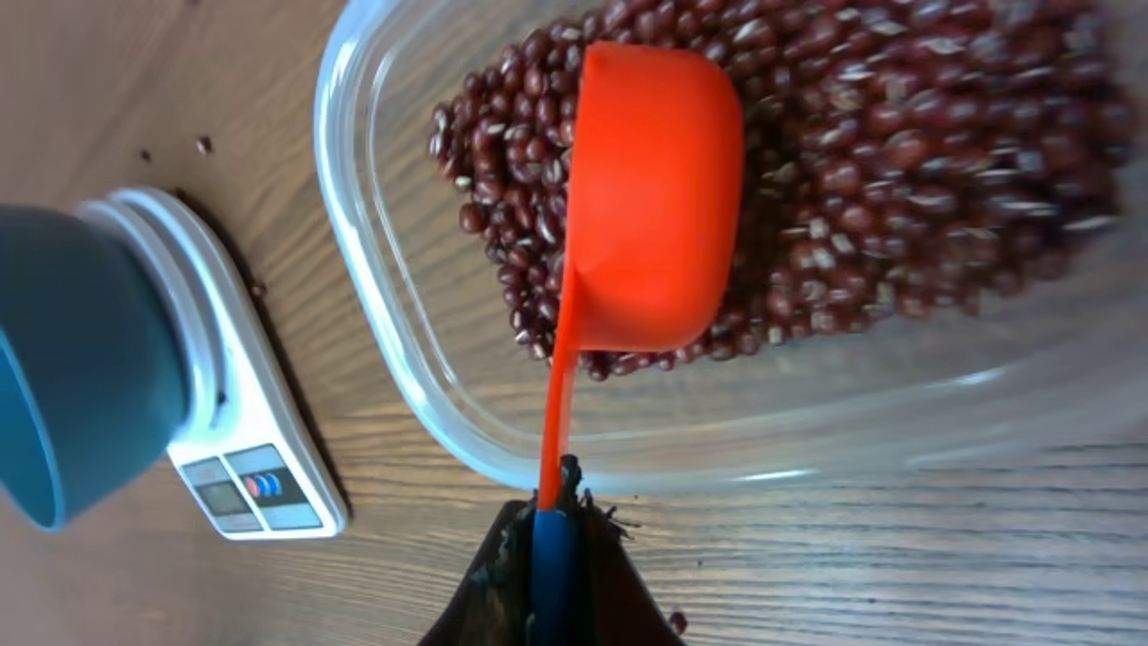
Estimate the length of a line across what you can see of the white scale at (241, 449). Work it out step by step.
Actual size ≈ 21.6 cm
Edge pixels: (125, 189), (283, 539)
Size in the image = sqrt((283 - 125)^2 + (539 - 189)^2) = 384 px
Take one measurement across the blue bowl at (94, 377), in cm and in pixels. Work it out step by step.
Actual size ≈ 12.8 cm
Edge pixels: (95, 230), (95, 503)
Size in the image = 503 - 230 = 273 px
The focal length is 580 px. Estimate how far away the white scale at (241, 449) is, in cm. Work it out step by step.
Distance from the camera = focal length * actual size / size in the image = 580 * 21.6 / 384 = 32.6 cm
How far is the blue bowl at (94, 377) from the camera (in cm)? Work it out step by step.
Distance from the camera = focal length * actual size / size in the image = 580 * 12.8 / 273 = 27.2 cm
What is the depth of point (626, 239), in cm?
9.9
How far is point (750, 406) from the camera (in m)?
0.177
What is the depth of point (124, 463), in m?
0.276
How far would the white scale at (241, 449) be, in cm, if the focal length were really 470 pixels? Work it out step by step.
Distance from the camera = focal length * actual size / size in the image = 470 * 21.6 / 384 = 26.4 cm
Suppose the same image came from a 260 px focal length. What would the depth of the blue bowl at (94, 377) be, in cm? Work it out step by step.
Distance from the camera = focal length * actual size / size in the image = 260 * 12.8 / 273 = 12.2 cm
